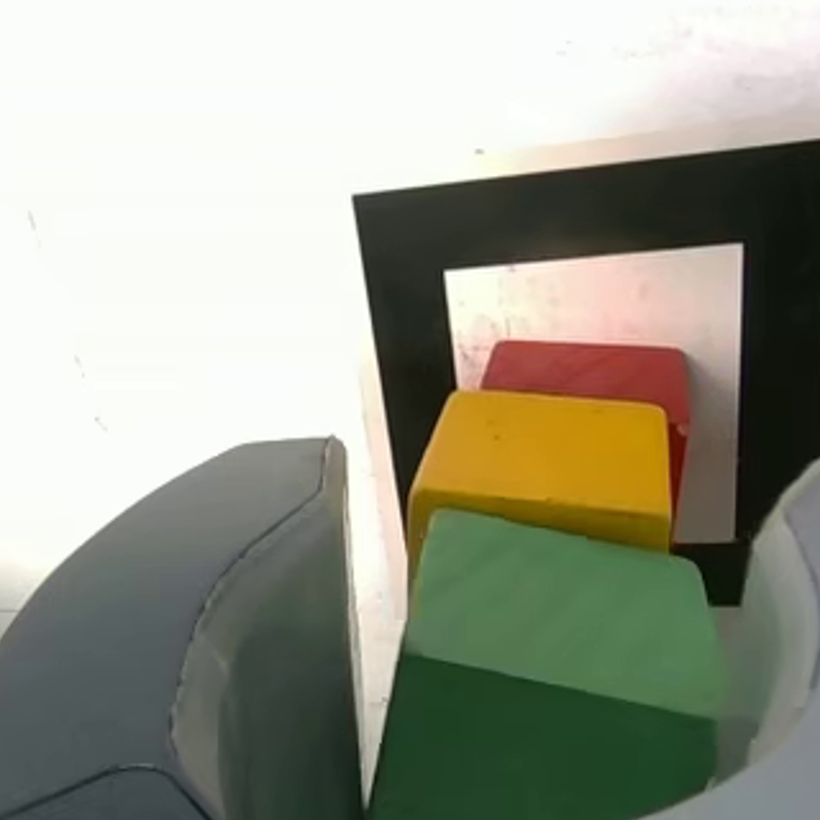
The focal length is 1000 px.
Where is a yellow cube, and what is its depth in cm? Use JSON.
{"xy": [554, 462], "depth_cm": 16.3}
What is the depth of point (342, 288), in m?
0.228
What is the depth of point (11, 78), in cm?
22.3
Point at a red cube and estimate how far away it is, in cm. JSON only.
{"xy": [565, 370], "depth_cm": 21.3}
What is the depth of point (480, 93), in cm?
20.0
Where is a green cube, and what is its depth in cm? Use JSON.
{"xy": [541, 603], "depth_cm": 13.3}
